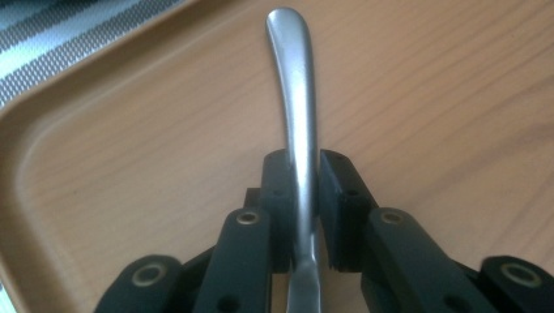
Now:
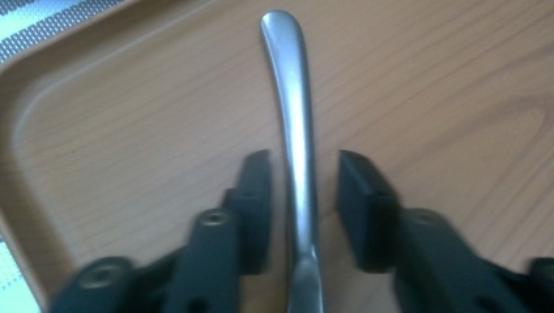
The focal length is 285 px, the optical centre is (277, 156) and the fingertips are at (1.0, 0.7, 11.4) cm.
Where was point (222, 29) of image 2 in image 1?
[230, 55]
